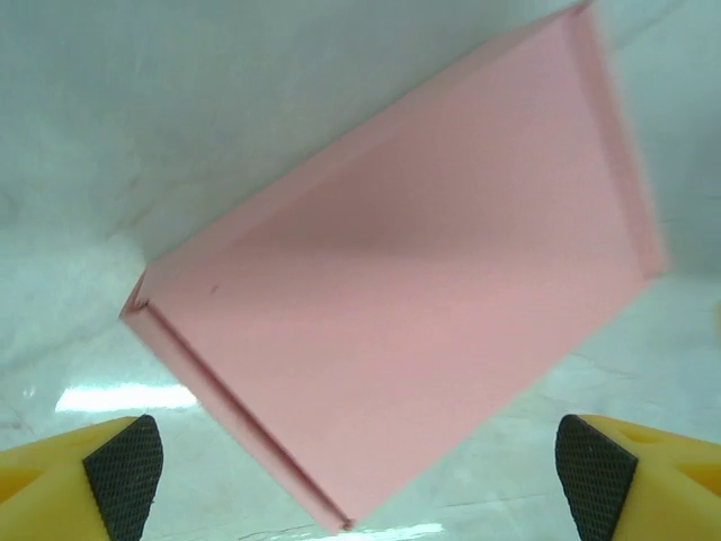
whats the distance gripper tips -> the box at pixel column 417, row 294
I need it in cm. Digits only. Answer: 5.2
